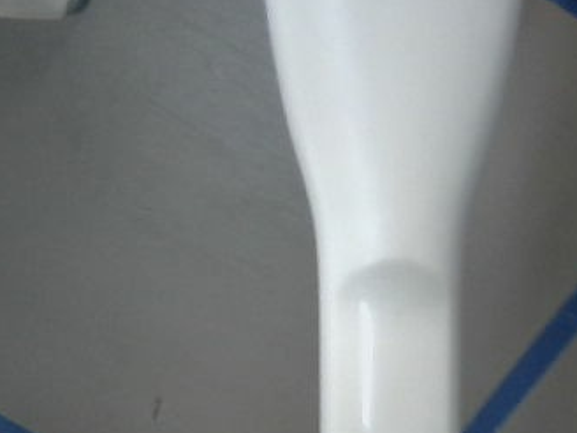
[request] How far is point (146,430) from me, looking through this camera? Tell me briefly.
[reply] 304 mm.
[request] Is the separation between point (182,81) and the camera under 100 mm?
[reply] no
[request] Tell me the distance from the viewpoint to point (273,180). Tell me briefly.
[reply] About 262 mm.
